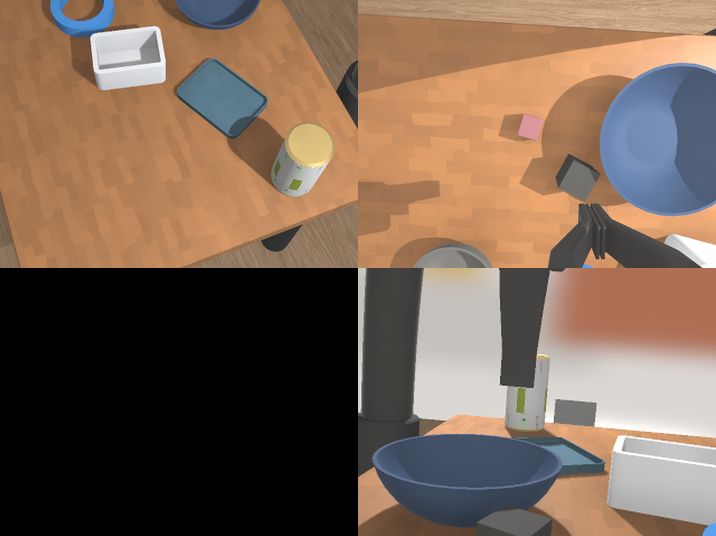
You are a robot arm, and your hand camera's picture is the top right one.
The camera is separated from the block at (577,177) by 20.8 cm.
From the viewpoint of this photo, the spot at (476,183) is 24.6 cm away.
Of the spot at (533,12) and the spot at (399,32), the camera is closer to the spot at (399,32).
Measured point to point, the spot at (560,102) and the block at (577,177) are 8.8 cm apart.
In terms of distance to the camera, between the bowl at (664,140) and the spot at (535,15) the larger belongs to the spot at (535,15).
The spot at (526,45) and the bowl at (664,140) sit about 19.4 cm from each other.
